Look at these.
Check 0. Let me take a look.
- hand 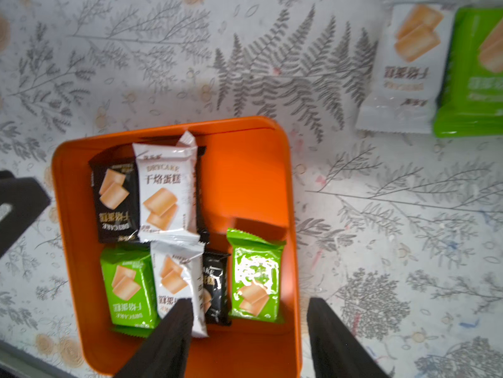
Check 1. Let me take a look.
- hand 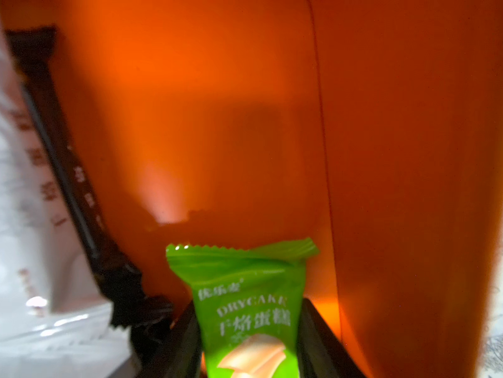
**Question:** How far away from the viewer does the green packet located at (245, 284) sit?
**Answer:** 7.2 cm

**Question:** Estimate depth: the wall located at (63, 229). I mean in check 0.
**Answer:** 17.0 cm

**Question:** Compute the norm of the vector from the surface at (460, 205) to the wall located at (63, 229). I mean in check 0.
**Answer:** 31.7 cm

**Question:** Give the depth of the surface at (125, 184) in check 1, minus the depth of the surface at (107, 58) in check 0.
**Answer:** -13.2 cm

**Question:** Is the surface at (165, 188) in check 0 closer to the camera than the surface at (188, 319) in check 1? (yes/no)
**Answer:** no

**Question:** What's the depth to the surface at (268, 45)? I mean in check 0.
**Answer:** 18.0 cm

